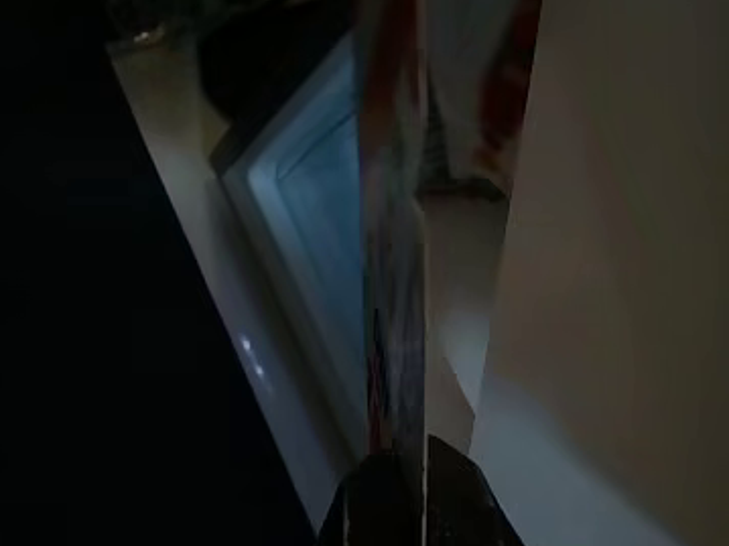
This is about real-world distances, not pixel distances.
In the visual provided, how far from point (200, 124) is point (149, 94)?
5.2 centimetres

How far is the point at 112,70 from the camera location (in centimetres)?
72.5

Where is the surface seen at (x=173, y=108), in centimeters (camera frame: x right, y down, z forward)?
(-17.2, -14.7, 74.5)

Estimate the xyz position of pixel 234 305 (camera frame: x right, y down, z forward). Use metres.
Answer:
(-0.119, 0.031, 0.749)

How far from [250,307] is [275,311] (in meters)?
0.023

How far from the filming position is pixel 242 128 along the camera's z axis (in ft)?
2.261

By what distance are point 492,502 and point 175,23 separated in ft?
2.396

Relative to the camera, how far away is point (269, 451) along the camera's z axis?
74.7 cm

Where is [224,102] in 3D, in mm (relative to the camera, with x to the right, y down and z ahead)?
(-125, -150, 739)

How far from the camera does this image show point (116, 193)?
71.8cm

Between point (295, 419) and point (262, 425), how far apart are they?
31 mm

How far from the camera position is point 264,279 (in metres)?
0.742

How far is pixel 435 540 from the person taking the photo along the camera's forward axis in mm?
79

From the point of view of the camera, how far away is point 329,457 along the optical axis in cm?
76.4

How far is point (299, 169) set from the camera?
67.0cm

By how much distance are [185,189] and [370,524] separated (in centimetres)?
68.7

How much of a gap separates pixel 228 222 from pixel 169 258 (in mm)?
63

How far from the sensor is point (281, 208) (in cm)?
67.8
